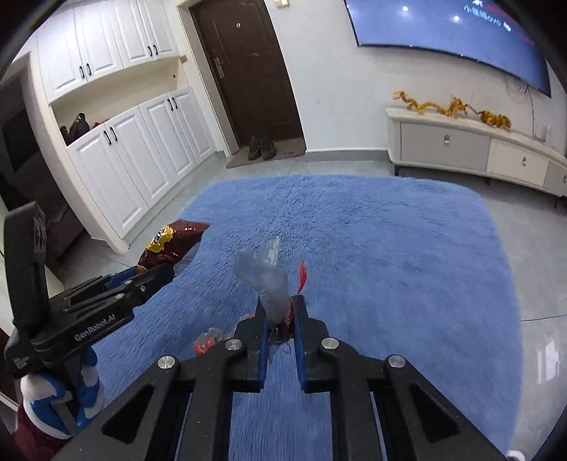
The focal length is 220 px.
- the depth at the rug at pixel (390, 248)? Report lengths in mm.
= 236
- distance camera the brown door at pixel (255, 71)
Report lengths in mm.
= 1623
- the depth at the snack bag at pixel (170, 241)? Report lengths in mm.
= 172
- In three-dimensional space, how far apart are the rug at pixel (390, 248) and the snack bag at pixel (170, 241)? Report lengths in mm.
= 234
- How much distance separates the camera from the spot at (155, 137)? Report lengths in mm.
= 1469
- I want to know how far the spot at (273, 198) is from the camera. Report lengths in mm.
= 379
